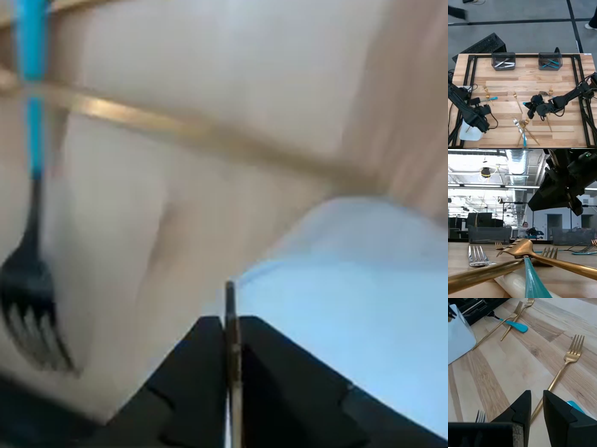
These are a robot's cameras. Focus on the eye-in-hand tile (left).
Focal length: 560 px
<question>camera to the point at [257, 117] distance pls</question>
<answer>approx. 0.181 m</answer>
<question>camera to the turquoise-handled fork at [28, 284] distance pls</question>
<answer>approx. 0.205 m</answer>
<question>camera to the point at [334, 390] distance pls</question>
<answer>approx. 0.074 m</answer>
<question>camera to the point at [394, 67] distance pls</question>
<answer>approx. 0.167 m</answer>
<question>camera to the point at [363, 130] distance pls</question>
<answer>approx. 0.174 m</answer>
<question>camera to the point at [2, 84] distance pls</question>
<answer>approx. 0.200 m</answer>
